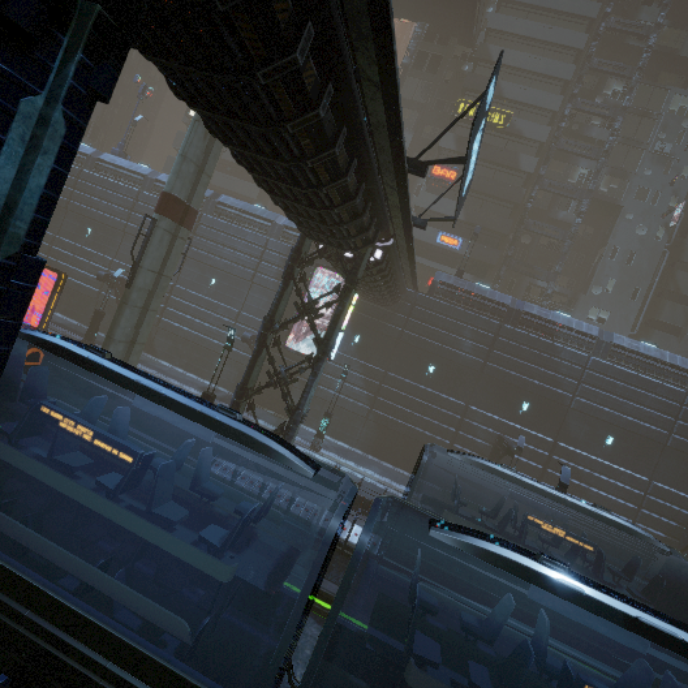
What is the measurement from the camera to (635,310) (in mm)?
37886

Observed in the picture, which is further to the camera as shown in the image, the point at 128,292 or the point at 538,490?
the point at 128,292

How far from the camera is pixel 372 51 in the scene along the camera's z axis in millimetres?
7537

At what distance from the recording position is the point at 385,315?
29671 mm

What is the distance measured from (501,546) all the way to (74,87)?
7.46m

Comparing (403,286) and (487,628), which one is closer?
(487,628)

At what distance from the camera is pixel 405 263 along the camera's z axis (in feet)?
75.6

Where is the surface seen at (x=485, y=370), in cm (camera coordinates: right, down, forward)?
(963, 180, 2812)

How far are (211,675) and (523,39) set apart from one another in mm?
50224

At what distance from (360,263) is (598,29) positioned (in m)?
40.4

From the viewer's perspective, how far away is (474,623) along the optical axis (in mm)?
6806

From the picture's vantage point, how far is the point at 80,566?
20.6 ft

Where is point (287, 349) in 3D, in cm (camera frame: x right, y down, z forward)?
(-400, 41, 2982)

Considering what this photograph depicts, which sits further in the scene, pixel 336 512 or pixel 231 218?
pixel 231 218

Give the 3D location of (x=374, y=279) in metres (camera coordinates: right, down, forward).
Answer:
(1.58, -3.27, 21.07)

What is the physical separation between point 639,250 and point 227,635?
147ft

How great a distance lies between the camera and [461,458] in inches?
492

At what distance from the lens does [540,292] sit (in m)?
40.5

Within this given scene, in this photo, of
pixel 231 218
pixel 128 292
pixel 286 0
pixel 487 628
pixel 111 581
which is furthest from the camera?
pixel 231 218

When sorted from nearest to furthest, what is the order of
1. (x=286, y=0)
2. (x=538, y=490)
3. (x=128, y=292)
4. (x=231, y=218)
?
(x=286, y=0) → (x=538, y=490) → (x=128, y=292) → (x=231, y=218)

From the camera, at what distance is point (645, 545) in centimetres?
2584

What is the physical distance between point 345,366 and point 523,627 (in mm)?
16016

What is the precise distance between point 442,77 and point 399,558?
45.7m
